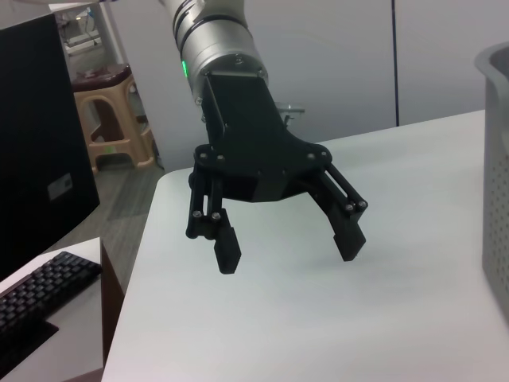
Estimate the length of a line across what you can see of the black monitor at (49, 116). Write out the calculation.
True size ≈ 38.3 cm
Endpoints: (49, 15), (49, 246)
Size in the image = 246 - 15 = 231 px
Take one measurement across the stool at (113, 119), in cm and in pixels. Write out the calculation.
True size ≈ 42.8 cm
Endpoints: (101, 68), (122, 152)
Size in the image = sqrt((122 - 101)^2 + (152 - 68)^2) = 87 px
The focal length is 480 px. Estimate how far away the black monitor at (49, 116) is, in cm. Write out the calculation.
Distance from the camera = focal length * true size / size in the image = 480 * 38.3 / 231 = 79.6 cm
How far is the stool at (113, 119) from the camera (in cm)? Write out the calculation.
Distance from the camera = focal length * true size / size in the image = 480 * 42.8 / 87 = 236.1 cm
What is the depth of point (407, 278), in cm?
45.6
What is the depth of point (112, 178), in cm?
255.3
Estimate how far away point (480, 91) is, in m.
0.767
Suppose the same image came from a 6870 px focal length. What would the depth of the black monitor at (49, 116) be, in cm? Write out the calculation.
Distance from the camera = focal length * true size / size in the image = 6870 * 38.3 / 231 = 1139.1 cm
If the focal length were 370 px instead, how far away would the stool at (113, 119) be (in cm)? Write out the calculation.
Distance from the camera = focal length * true size / size in the image = 370 * 42.8 / 87 = 182.0 cm
